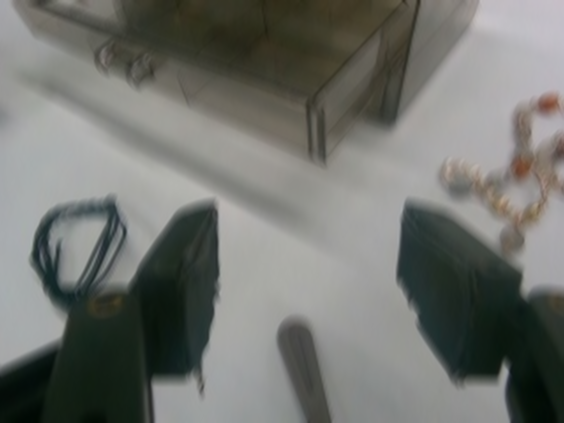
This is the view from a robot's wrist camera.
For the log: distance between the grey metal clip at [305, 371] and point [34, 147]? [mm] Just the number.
205

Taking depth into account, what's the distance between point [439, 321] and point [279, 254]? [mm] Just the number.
98

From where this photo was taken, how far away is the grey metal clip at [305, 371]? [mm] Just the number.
139

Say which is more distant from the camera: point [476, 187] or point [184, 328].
point [476, 187]

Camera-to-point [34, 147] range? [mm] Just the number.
228

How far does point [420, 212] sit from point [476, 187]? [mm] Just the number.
109

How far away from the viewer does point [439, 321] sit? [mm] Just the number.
80

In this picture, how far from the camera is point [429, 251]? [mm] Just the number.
82

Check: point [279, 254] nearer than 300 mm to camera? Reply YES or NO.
YES

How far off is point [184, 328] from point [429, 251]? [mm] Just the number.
53

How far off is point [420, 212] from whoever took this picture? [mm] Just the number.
91

